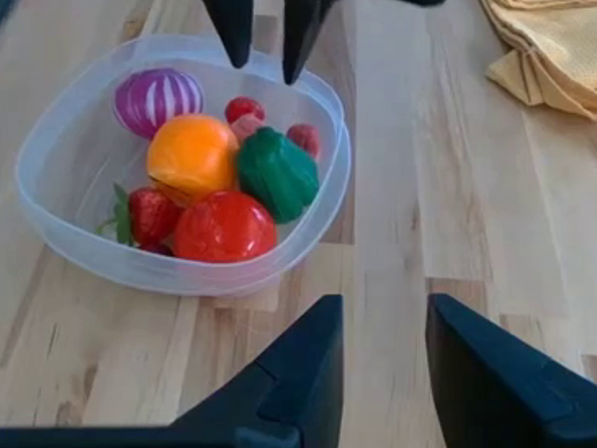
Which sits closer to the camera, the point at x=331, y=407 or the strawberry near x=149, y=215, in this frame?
The point at x=331, y=407 is the nearer one.
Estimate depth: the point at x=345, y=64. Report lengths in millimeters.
Around 429 mm.
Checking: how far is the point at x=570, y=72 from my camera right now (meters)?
The camera is 0.411 m from the point at x=570, y=72.
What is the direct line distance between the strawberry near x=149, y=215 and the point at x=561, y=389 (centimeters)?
About 26.6 cm.
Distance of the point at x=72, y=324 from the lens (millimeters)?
About 289 mm from the camera.
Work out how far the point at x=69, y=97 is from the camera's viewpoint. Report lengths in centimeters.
Estimated at 37.2 cm.
